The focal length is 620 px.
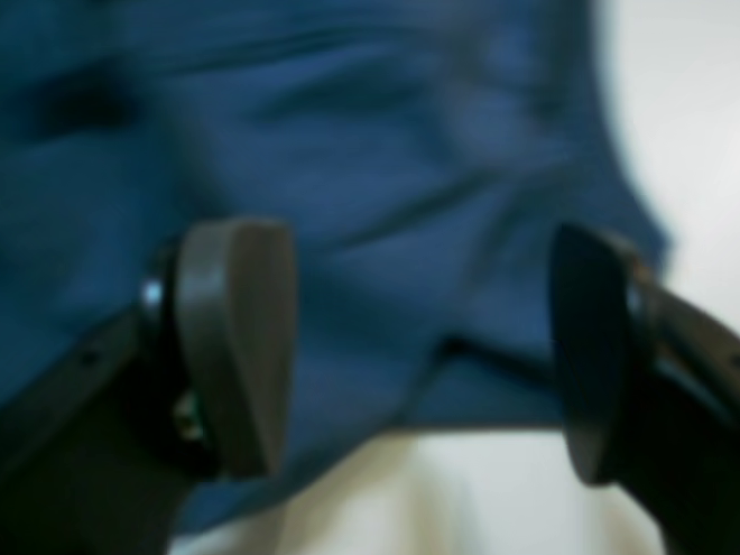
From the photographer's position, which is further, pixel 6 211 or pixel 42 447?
pixel 6 211

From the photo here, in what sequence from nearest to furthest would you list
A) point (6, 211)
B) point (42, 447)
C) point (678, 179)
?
point (42, 447) < point (6, 211) < point (678, 179)

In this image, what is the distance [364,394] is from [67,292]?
0.271 feet

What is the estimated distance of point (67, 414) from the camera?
68 millimetres

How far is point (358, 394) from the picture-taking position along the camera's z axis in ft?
0.591

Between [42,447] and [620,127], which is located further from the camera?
[620,127]

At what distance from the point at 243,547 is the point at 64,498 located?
12.4 centimetres

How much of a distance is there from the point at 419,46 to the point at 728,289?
148 millimetres

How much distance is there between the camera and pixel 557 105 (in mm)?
207

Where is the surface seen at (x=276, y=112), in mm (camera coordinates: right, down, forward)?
(-26, -47, 182)

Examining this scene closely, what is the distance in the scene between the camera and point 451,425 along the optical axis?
0.194 metres

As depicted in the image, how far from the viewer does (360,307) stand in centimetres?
18.1

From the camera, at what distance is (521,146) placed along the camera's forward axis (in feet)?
0.664

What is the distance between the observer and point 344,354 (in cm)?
18.0

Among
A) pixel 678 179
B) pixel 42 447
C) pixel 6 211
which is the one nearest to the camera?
pixel 42 447

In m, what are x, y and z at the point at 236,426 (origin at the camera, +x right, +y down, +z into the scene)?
(-0.018, 0.021, 0.086)

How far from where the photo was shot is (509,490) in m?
0.199

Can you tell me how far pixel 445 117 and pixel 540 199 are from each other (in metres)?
0.042

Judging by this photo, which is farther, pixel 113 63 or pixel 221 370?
pixel 113 63

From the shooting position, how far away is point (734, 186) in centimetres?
22.8

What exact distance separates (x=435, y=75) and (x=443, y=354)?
8.7cm

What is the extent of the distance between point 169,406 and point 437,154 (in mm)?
131

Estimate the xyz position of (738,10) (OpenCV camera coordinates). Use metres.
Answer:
(0.141, -0.102, 0.229)
